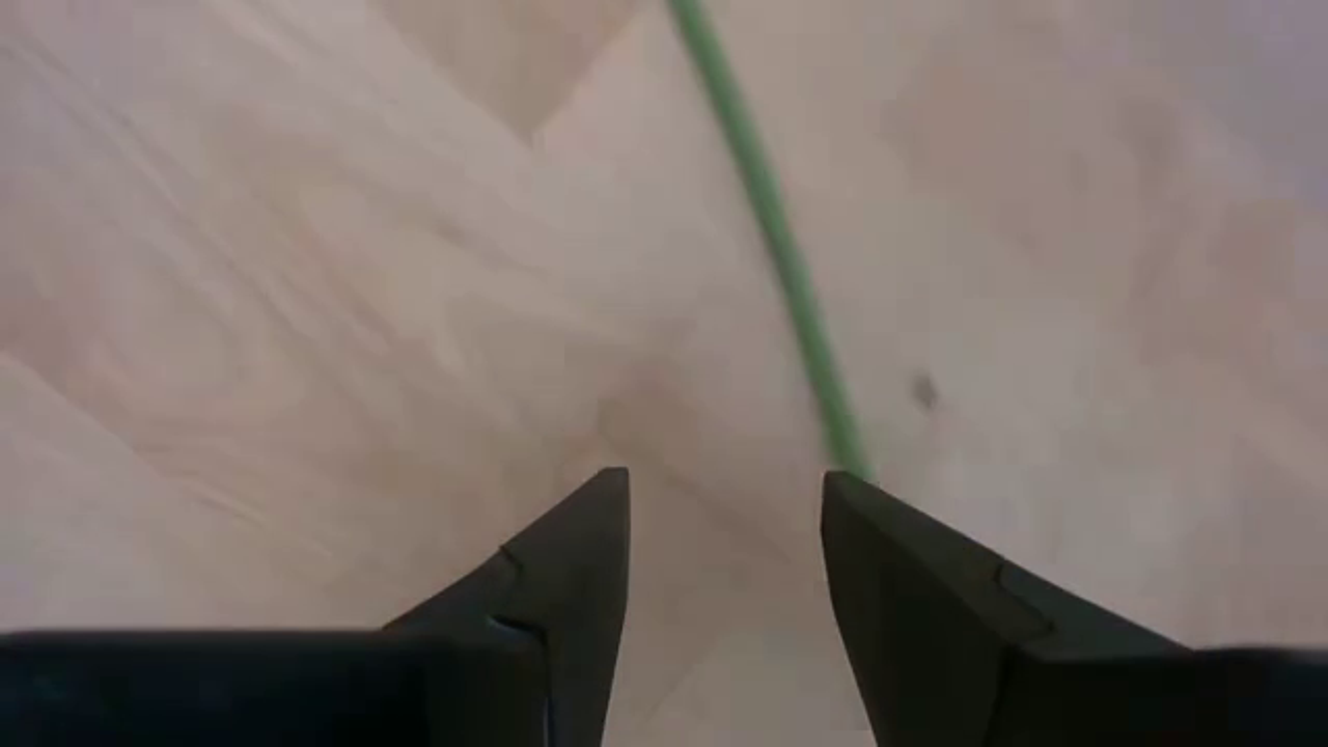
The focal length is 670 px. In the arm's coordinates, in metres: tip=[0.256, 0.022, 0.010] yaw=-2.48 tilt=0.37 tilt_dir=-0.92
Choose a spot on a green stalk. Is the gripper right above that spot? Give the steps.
Green stalk: at (772, 239)
Going straight down, the gripper lands at: (716, 469)
Gap right in the image ≈ 0.011 m
Gap up in the image ≈ 0.048 m
Image right, in the arm's axes = (cos(yaw), sin(yaw)) = (cos(-2.48), sin(-2.48)) = (-0.789, -0.614)
Image up, in the arm's axes = (-sin(yaw), cos(yaw)) = (0.614, -0.789)
Move = gap right × image right + gap up × image up = 0.011 × (-0.789, -0.614) + 0.048 × (0.614, -0.789) = (0.021, -0.045) m
Target = tip + move = (0.256, 0.022) + (0.021, -0.045) = (0.277, -0.023) m
Length of the move = √(0.021² + (-0.045)²) = 0.050 m
Lined up (within 0.02 m)? 0.050 ≥ 0.02, so no
